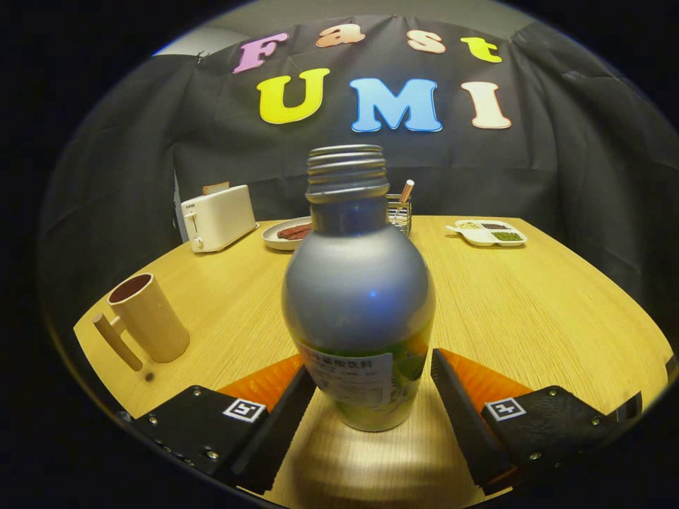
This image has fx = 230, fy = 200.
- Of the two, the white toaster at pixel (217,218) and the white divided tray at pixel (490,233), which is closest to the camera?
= white divided tray
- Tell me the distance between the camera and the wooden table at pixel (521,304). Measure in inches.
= 8.3
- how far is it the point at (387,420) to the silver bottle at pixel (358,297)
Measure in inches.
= 4.1
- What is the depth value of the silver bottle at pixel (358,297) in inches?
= 2.8
